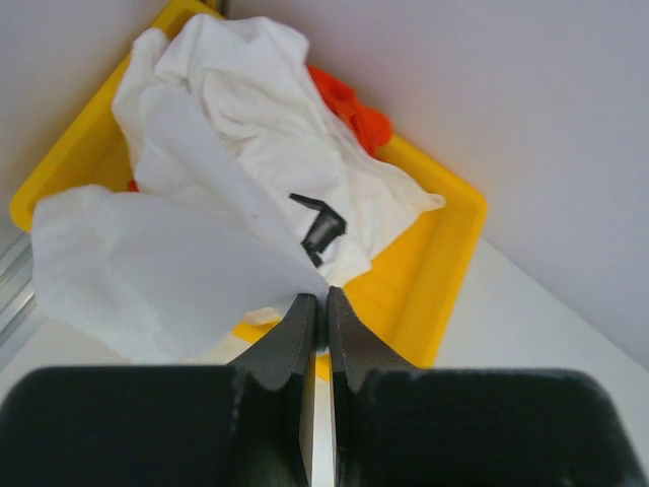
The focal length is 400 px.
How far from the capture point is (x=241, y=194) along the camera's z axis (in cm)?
17.1

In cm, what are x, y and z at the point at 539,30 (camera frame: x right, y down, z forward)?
(15.2, -15.6, 28.1)

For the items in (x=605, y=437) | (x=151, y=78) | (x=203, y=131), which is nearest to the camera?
(x=605, y=437)

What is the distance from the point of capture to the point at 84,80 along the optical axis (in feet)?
1.08

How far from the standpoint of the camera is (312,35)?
0.39 m

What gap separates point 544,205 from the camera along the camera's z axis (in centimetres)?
41.8

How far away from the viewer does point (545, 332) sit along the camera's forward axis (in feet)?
1.67

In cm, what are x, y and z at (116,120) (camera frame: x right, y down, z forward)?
(-18.3, -11.3, 34.3)

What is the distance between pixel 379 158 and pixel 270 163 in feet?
0.42

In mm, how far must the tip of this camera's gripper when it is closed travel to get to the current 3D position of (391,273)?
312

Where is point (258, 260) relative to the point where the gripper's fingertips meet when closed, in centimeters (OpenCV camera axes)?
(-2.5, -1.3, 0.6)

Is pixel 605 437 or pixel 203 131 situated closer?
pixel 605 437

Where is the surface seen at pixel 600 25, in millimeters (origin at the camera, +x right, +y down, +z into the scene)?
(180, -147, 259)

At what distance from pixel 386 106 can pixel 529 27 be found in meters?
0.16

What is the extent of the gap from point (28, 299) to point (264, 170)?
236 millimetres

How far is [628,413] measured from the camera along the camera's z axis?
20.87 inches

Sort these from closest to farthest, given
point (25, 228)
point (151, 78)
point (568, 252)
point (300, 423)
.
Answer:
1. point (300, 423)
2. point (25, 228)
3. point (151, 78)
4. point (568, 252)

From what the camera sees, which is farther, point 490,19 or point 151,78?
point 151,78

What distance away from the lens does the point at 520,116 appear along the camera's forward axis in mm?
345

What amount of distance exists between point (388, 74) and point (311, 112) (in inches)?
3.30

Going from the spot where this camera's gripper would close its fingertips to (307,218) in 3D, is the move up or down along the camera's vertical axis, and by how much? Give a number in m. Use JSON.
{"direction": "up", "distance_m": 0.047}

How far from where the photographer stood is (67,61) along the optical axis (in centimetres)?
29.6

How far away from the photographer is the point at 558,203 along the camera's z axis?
0.41 meters

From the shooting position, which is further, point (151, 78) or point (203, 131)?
point (151, 78)

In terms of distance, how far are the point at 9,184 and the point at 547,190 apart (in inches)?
19.26

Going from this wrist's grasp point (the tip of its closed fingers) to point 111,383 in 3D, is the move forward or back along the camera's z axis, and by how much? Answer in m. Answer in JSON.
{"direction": "back", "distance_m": 0.117}

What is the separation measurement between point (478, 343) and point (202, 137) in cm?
41.0
